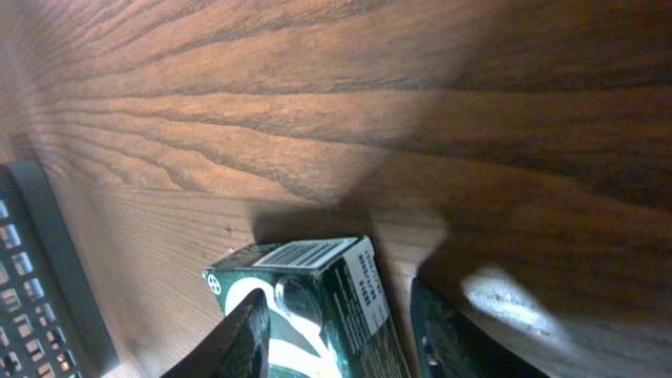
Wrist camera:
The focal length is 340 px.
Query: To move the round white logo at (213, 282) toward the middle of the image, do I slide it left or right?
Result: right
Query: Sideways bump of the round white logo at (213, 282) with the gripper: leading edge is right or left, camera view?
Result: left
